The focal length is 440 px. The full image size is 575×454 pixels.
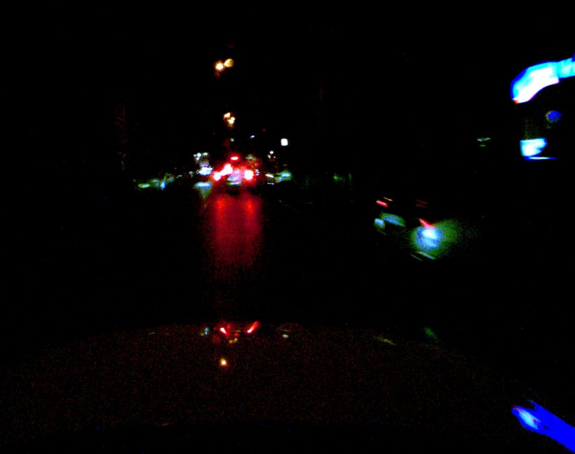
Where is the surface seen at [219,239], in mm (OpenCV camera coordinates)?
(-1418, 239, 8665)

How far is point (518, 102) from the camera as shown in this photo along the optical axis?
56.9ft

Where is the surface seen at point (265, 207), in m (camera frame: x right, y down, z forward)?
(-0.91, -0.67, 15.51)

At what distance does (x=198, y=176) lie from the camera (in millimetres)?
38826

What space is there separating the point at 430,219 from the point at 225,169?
18727mm

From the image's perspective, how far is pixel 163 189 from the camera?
23734 millimetres

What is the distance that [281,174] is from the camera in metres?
26.6

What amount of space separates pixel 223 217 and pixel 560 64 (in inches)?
411

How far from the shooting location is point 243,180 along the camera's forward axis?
23.4m

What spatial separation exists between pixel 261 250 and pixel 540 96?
13450 mm

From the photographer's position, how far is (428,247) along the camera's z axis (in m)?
5.54

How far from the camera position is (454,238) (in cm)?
553

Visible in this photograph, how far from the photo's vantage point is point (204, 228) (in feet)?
34.7

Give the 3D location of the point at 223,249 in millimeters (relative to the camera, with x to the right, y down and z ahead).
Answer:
(-1233, 410, 8085)

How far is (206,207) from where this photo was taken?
49.6 ft
